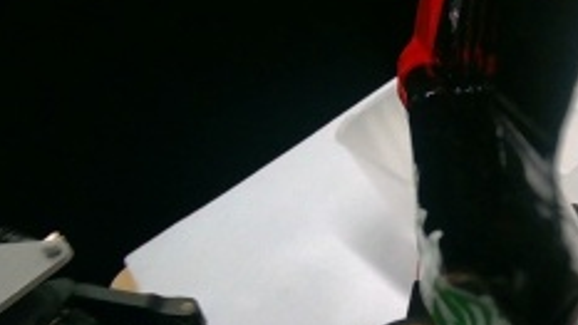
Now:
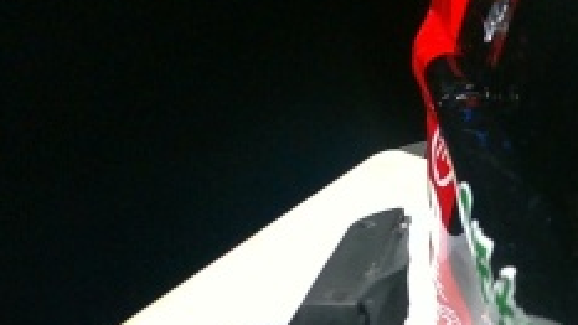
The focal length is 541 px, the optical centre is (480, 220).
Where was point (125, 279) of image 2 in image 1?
hidden
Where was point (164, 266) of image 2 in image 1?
hidden
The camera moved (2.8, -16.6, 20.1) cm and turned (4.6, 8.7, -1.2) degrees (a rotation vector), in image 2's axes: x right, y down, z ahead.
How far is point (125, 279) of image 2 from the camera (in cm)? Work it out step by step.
In image 1: hidden, so can't triangulate
Depth by eye ≈ 102.4 cm
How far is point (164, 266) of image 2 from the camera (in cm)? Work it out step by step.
In image 1: hidden, so can't triangulate
Depth by eye ≈ 107.5 cm
